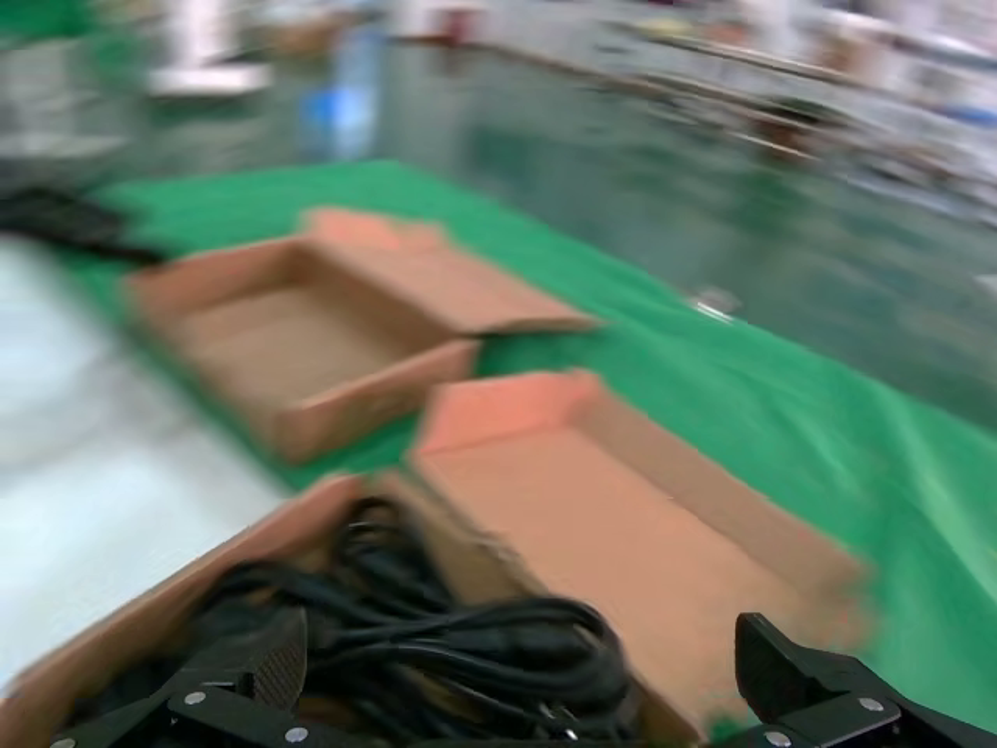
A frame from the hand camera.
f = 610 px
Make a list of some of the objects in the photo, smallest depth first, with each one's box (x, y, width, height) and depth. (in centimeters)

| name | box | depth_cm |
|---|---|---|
| black cable | [188, 497, 448, 246] | 28.4 |
| black cable | [0, 179, 168, 89] | 41.8 |
| brown cardboard box | [411, 371, 454, 368] | 43.5 |
| brown cardboard box | [129, 210, 466, 251] | 59.1 |

